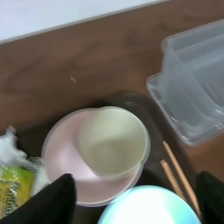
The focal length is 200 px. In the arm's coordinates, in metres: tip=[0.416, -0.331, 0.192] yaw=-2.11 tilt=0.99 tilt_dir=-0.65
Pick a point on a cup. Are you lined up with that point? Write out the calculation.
Cup: pixel (112, 142)
Going straight down, the gripper lands at: (110, 208)
Error right in the image ≈ -0.002 m
Error up in the image ≈ 0.066 m
Image right, in the arm's axes = (cos(yaw), sin(yaw)) = (cos(-2.11), sin(-2.11)) = (-0.513, -0.858)
Image up, in the arm's axes = (-sin(yaw), cos(yaw)) = (0.858, -0.513)
Move = error right · image right + error up · image up = -0.002 · (-0.513, -0.858) + 0.066 · (0.858, -0.513) = (0.058, -0.032) m
Target = tip + move = (0.416, -0.331) + (0.058, -0.032) = (0.474, -0.363) m
Distance to move = √(0.058² + (-0.032)²) = 0.066 m
Lined up (within 0.02 m)? 0.066 ≥ 0.02, so no
